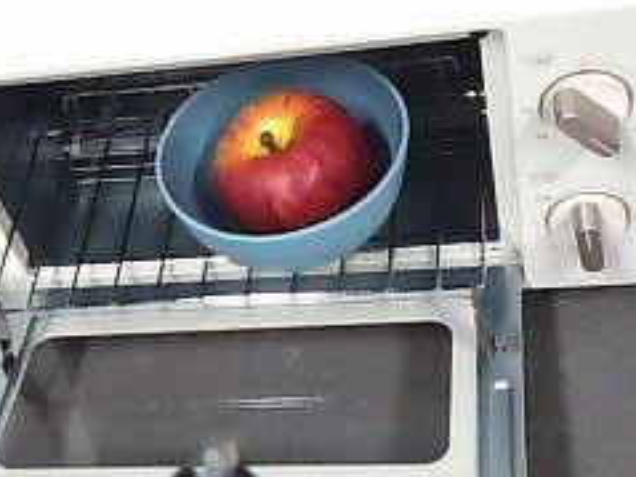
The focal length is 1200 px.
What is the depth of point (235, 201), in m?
0.55
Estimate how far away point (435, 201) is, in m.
0.62
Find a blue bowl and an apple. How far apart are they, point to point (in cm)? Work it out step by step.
Blue bowl: at (347, 81), depth: about 54.7 cm
Apple: at (294, 158), depth: about 53.3 cm
Gap across the image: about 4.4 cm
Depth gap = 54.7 - 53.3 = 1.4 cm
Straight-line distance = sqrt(gap across the image^2 + depth gap^2) = sqrt(4.4^2 + 1.4^2) = 4.6 cm
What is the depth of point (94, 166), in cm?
69.0
